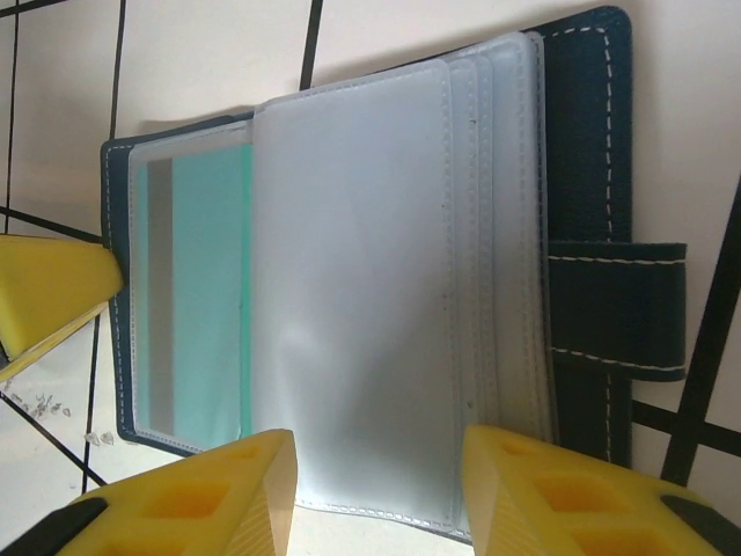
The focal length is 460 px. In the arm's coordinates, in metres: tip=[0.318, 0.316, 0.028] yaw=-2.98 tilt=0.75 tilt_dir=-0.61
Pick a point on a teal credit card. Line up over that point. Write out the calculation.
Teal credit card: at (191, 199)
Spot straight below the gripper: (391, 445)
Gap right in the picture ≈ -0.065 m
Gap up in the picture ≈ 0.061 m
Picture right, in the arm's axes = (cos(yaw), sin(yaw)) = (cos(-2.98), sin(-2.98)) = (-0.987, -0.161)
Picture up, in the arm's axes = (-sin(yaw), cos(yaw)) = (0.161, -0.987)
Move = gap right * picture right + gap up * picture up = -0.065 * (-0.987, -0.161) + 0.061 * (0.161, -0.987) = (0.074, -0.050) m
Target = tip + move = (0.318, 0.316) + (0.074, -0.050) = (0.392, 0.266) m
Length of the move = sqrt(0.074^2 + (-0.050)^2) = 0.089 m
Already lined up (within 0.02 m)? 0.089 >= 0.02, so no
